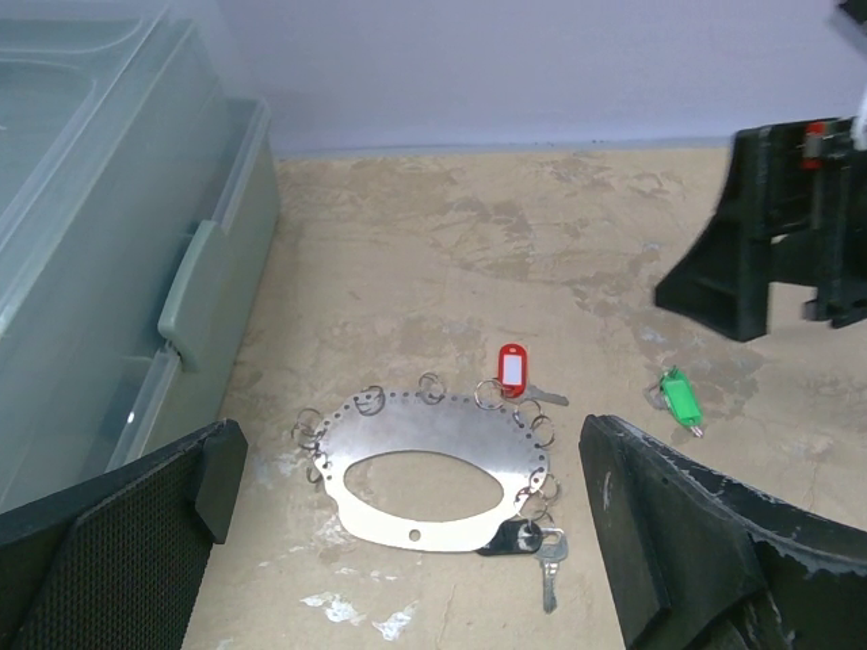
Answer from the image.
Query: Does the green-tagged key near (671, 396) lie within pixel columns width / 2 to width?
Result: Yes.
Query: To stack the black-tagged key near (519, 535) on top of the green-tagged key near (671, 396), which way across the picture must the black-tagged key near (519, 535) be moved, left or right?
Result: Right.
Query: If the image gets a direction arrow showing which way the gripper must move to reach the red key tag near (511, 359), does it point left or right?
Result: Right.
